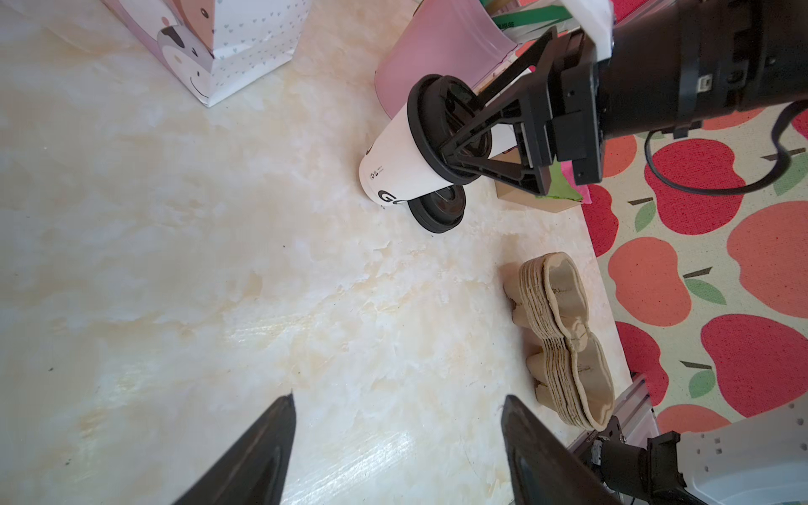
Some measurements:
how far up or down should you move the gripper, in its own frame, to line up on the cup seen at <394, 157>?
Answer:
42 mm up
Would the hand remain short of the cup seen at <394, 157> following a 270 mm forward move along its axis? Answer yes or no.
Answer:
No
